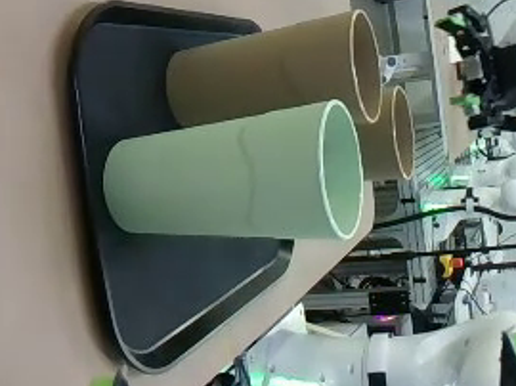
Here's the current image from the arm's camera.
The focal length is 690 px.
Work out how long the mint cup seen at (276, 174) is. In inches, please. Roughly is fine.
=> 7 in
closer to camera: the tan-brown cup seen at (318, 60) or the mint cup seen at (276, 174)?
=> the mint cup
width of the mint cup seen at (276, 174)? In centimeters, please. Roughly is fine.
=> 7 cm
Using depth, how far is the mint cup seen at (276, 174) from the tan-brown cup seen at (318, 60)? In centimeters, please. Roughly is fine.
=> 12 cm
